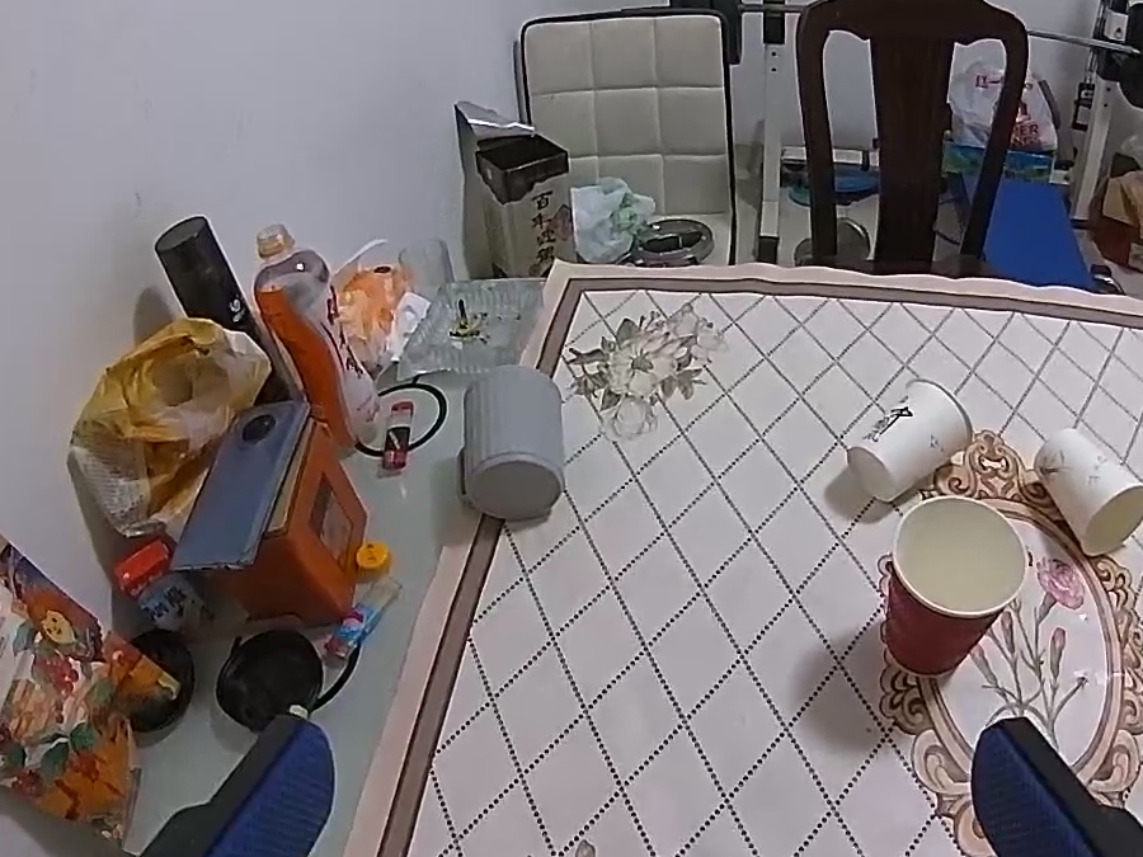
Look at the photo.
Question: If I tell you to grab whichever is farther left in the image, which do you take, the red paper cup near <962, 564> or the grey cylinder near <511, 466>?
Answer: The grey cylinder

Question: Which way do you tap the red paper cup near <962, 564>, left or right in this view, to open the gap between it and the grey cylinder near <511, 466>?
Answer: Right

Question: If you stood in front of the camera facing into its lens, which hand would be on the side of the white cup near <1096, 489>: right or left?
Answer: Left

